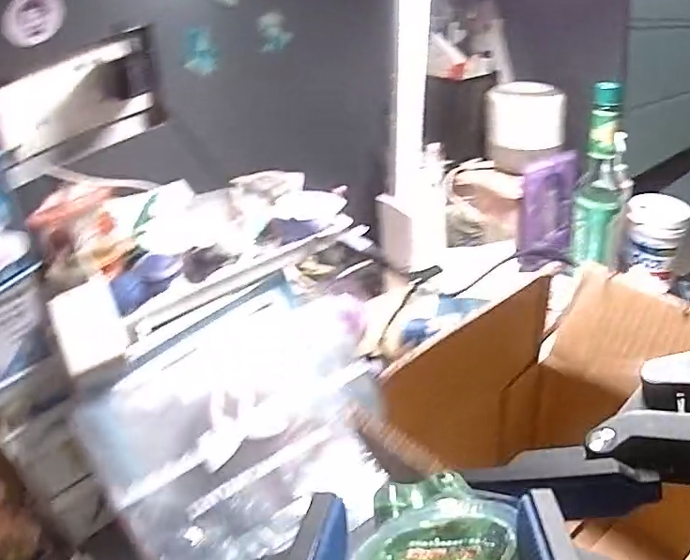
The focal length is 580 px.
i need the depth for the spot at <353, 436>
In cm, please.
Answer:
Around 43.9 centimeters.
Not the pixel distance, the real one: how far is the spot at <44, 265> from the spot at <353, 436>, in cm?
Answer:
I get 27.9 centimeters.
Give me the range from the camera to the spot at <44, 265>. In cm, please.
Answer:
Approximately 40.3 centimeters.
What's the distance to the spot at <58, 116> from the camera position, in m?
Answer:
Estimated at 0.478 meters.
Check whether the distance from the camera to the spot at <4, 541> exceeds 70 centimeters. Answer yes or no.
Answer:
No.
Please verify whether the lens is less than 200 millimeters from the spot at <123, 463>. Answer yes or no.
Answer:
No.
